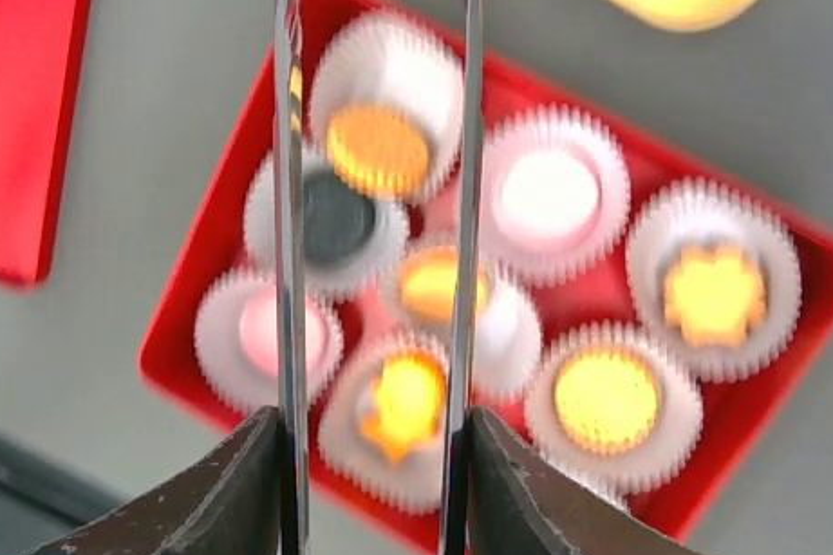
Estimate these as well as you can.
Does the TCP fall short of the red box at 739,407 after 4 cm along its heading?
Yes.
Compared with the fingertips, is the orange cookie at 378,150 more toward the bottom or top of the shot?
Top.
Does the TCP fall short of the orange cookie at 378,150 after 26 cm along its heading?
No.
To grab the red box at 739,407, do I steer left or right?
Right.
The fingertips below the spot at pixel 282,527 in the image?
No.
